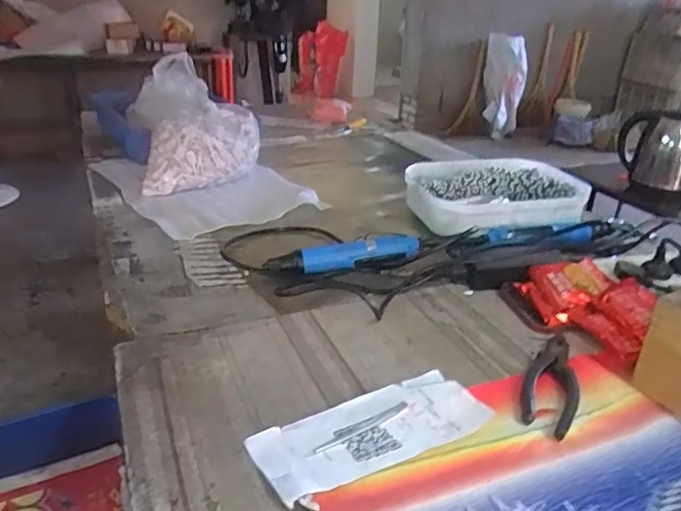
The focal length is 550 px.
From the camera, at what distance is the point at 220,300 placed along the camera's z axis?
2.211 feet

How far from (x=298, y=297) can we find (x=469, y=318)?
0.210 metres

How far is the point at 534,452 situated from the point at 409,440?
106 mm

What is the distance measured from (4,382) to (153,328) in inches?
50.92

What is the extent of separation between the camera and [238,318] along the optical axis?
639 mm

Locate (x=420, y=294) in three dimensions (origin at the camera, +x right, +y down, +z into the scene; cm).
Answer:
(10.1, 4.9, 70.1)

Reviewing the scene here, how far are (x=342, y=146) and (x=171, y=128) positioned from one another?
52.6cm

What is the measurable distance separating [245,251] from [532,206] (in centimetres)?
44.5

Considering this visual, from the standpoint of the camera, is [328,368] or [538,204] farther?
[538,204]

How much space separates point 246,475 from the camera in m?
0.435

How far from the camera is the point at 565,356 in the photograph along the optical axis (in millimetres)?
588

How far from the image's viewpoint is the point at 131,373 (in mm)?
535

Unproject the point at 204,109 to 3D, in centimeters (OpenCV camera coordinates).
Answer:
(-25.5, -27.5, 104.2)

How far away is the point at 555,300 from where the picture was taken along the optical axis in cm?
67.0

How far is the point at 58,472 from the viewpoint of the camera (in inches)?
24.99

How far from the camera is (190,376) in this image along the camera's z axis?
1.772 ft

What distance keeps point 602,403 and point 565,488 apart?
12.4 cm

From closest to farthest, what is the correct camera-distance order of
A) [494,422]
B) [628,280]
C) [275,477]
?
[275,477] → [494,422] → [628,280]

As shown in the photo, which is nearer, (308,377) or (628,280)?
(308,377)

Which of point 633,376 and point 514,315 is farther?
point 514,315

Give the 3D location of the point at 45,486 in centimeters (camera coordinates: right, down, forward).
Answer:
(-32.8, 25.7, 61.7)

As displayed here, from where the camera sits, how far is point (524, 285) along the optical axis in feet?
2.328

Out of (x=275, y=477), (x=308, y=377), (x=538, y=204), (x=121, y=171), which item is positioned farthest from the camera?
(x=121, y=171)
